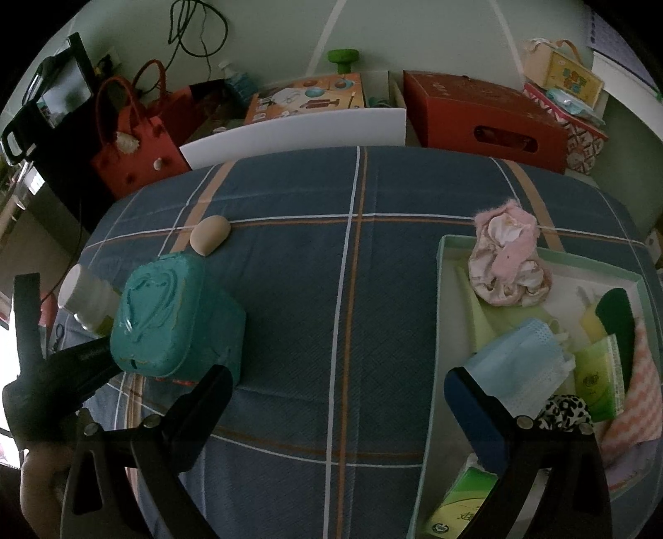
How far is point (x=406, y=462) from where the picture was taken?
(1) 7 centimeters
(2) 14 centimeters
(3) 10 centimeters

(2)

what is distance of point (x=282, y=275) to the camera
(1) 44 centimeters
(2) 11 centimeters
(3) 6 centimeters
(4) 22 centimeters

(4)

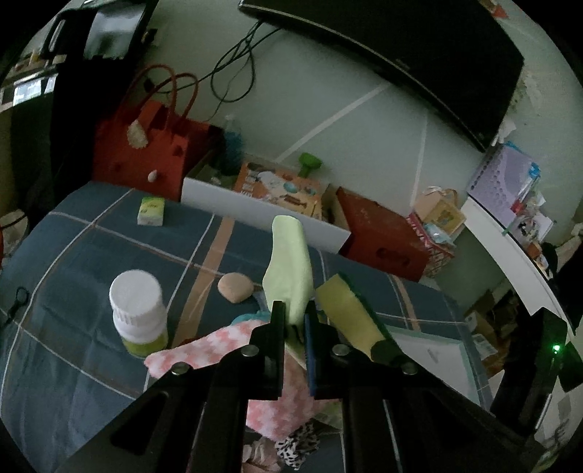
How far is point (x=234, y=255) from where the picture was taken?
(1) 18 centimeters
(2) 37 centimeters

(2)

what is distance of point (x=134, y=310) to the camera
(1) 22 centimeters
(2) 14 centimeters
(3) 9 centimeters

(2)

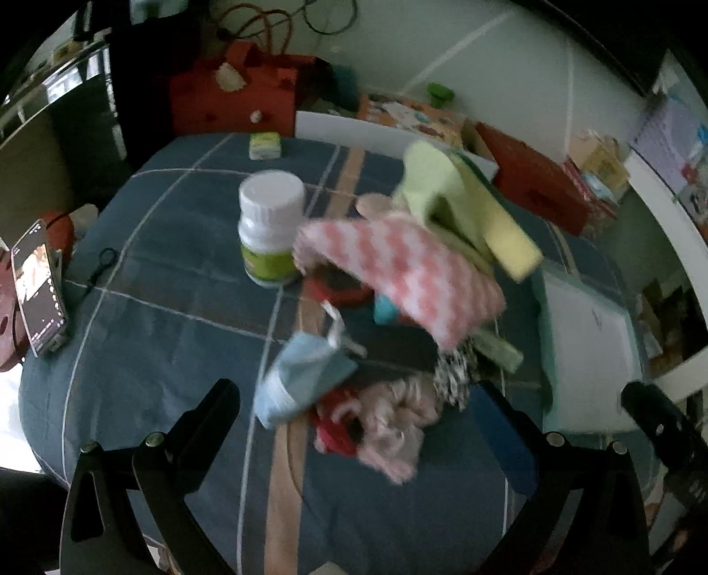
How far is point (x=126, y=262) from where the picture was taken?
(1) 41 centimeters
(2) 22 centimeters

(2)

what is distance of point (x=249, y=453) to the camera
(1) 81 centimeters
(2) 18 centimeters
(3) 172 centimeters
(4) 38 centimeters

(2)

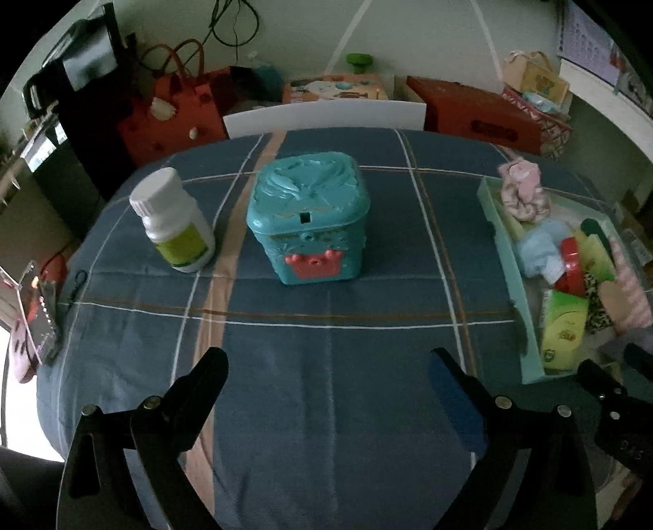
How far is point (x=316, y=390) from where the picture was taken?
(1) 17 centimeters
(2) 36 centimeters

(1)

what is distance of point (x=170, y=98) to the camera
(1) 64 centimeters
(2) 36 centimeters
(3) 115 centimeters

(2)

